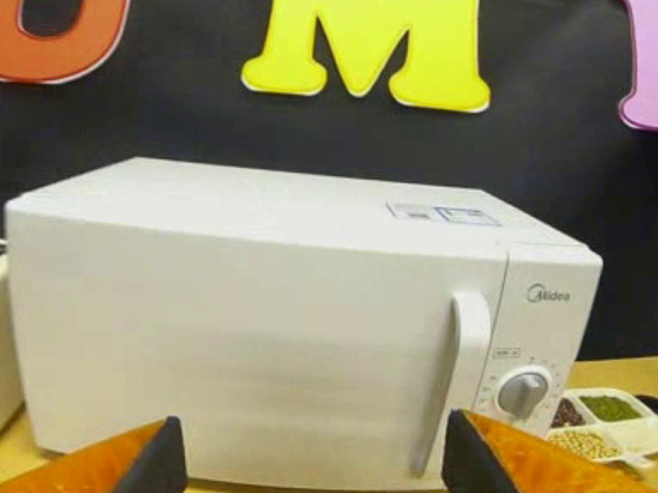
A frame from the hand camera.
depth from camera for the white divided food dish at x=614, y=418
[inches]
19.5 in
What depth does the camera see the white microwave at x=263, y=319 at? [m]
0.323 m
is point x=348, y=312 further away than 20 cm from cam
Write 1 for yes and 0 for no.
1
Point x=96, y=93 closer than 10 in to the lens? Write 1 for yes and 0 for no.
0
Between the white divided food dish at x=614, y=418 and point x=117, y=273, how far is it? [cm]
50.0 cm
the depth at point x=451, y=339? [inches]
13.3 in
